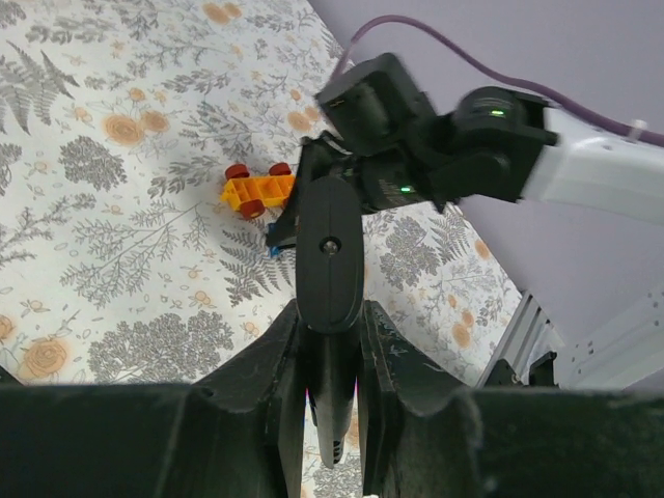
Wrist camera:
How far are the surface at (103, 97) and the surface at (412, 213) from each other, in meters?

0.473 meters

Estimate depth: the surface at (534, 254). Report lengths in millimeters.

831 millimeters

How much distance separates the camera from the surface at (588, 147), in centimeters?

30.5 centimeters

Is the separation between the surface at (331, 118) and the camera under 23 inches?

yep

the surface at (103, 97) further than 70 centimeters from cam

nope

